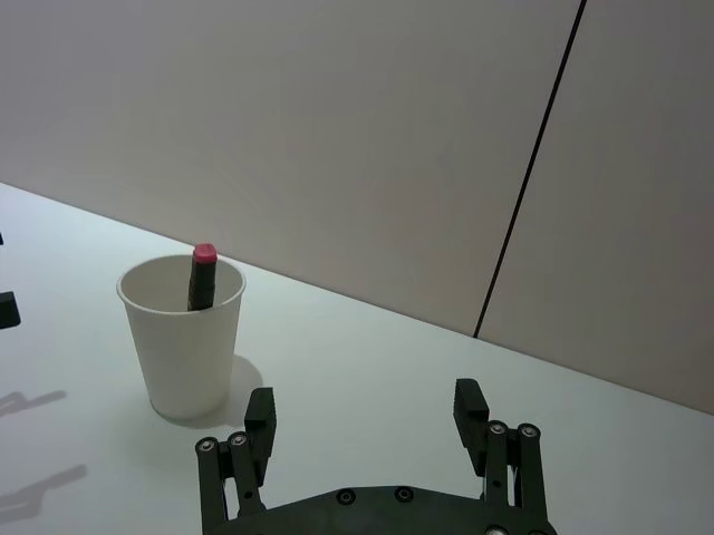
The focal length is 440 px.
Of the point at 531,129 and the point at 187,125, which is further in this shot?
the point at 187,125

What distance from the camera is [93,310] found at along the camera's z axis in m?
0.46

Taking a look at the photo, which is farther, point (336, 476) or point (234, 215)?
point (234, 215)

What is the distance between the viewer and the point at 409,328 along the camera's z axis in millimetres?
500

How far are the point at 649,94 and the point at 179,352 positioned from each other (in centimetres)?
40.8

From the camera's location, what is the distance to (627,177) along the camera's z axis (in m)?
0.38

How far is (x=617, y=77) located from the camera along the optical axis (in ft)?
1.14

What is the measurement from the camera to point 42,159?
25.23 inches

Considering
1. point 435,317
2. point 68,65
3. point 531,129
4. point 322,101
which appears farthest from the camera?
point 68,65

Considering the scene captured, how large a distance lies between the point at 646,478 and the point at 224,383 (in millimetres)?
356

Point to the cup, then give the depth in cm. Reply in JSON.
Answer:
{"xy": [184, 334], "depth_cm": 29.6}

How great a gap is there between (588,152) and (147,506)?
1.438 ft

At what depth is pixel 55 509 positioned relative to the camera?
282 millimetres

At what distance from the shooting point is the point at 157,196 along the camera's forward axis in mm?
592

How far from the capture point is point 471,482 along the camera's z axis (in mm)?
338

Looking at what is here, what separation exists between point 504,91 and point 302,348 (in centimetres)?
30.8

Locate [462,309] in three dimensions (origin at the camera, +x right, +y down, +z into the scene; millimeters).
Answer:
(121, 46, 492)

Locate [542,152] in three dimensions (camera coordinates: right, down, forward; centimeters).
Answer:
(17.0, -10.5, 39.5)
